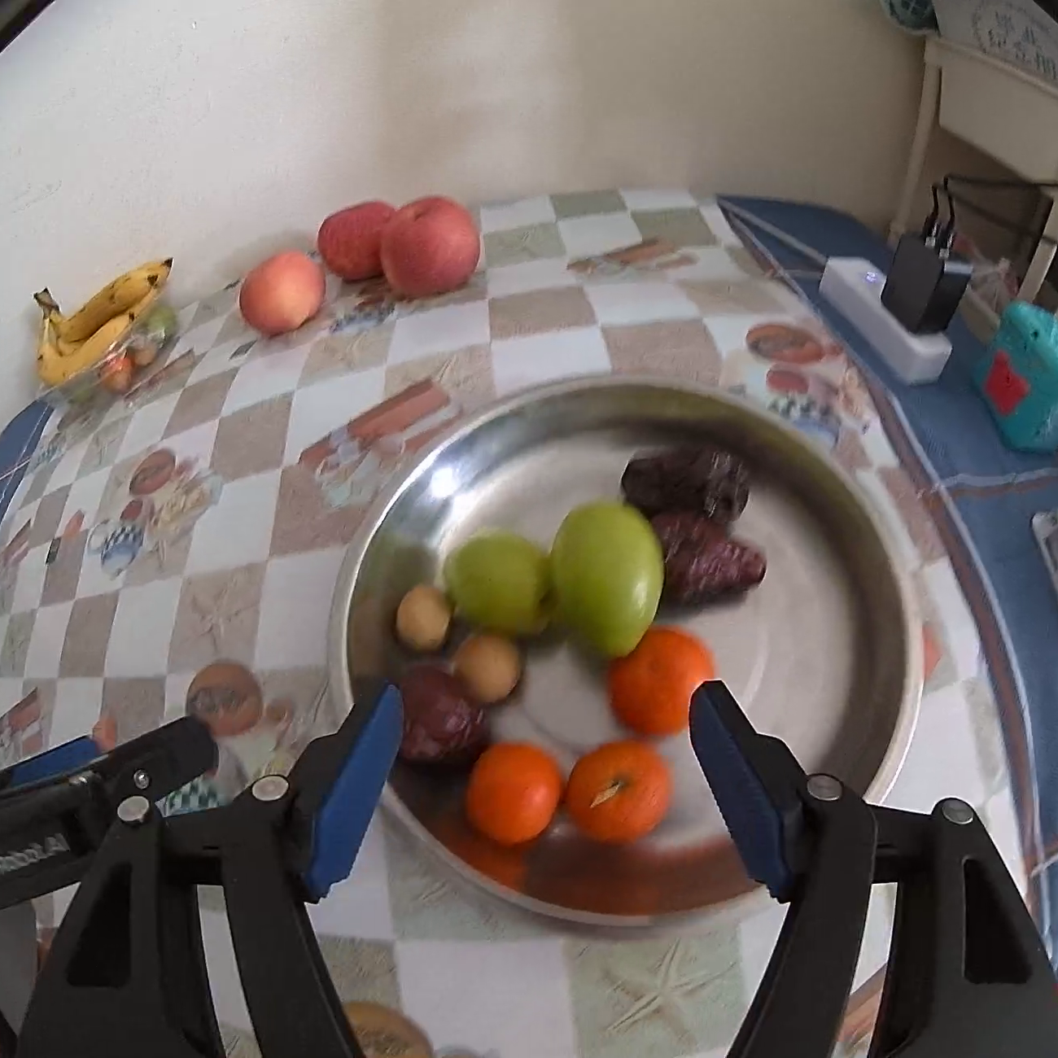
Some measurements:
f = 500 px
### gripper aperture needed for the green fruit located at (605, 560)? In cm, please. Reply in plain English.
Best guess: 3.6 centimetres.

### How long do you think the green fruit located at (605, 560) is? In cm, please. Reply in plain English.
I'd guess 5.2 centimetres.

